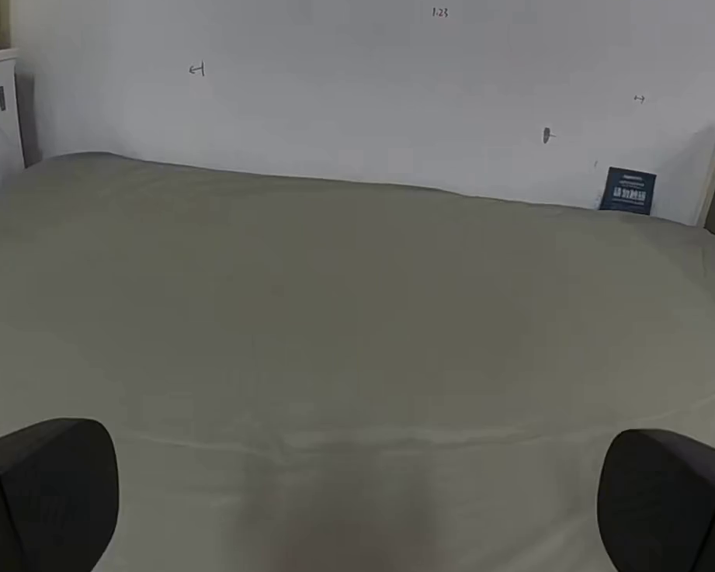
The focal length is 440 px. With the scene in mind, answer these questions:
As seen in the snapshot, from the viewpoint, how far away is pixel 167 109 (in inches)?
43.40

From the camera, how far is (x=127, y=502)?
33.2 cm

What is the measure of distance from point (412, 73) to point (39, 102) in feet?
3.894

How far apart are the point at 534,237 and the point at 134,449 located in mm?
839

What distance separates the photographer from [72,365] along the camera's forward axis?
45.3 centimetres

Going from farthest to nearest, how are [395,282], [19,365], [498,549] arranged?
1. [395,282]
2. [19,365]
3. [498,549]

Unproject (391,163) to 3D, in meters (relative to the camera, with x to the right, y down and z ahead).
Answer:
(0.091, -0.325, 1.136)

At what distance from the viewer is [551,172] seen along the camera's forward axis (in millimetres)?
1119

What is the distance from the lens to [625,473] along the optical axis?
80 millimetres

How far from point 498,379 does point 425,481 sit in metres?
0.179

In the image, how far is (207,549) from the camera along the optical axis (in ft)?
1.020

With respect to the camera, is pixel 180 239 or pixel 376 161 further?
pixel 376 161

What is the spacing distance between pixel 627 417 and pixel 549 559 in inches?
8.83

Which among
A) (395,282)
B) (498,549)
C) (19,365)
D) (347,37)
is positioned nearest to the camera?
(498,549)

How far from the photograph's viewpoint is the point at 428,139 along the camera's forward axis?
3.599 ft

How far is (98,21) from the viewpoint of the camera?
0.972 metres

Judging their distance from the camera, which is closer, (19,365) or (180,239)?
(19,365)

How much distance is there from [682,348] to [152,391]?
0.740 meters

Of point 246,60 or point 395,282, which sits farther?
point 246,60

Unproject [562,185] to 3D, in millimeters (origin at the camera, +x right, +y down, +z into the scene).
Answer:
(580, -271, 1135)

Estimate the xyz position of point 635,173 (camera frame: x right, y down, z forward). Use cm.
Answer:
(81.9, -30.8, 109.8)

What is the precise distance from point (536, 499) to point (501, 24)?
1044mm

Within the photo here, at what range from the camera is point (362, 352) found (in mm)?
542
